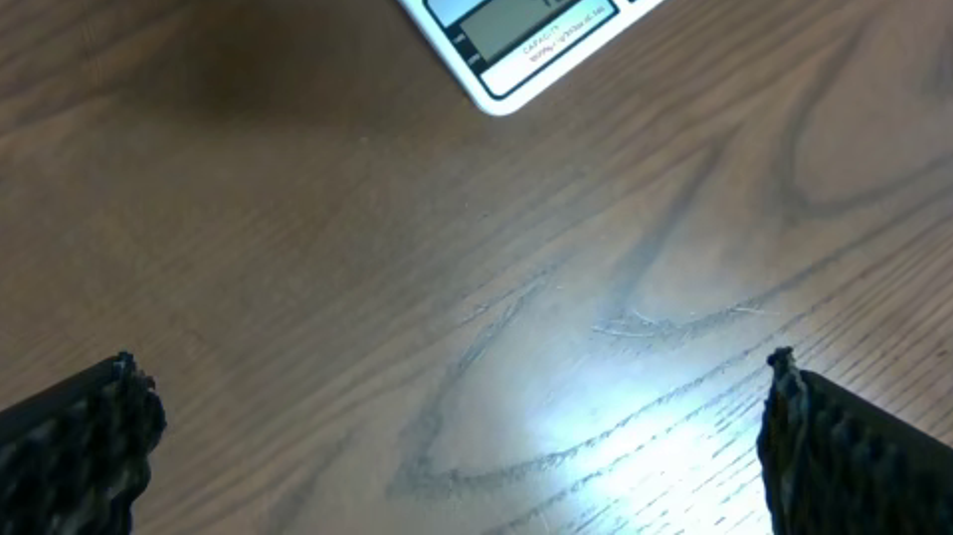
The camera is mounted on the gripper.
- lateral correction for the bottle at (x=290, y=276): No bottle visible.
